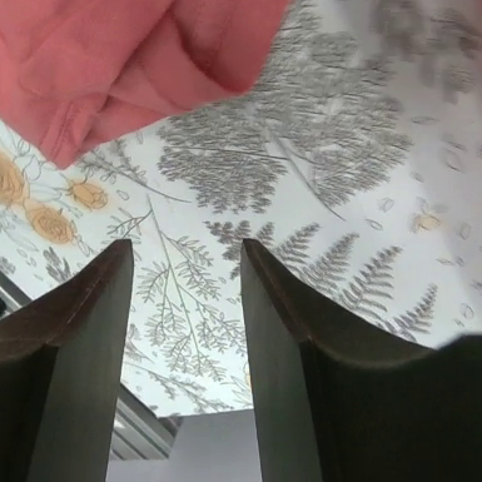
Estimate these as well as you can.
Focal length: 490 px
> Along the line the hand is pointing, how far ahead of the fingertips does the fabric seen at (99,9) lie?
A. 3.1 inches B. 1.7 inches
A. 3.1 inches
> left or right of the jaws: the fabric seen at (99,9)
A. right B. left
B. left
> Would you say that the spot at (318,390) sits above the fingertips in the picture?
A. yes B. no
B. no
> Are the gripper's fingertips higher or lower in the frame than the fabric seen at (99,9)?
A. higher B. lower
B. lower
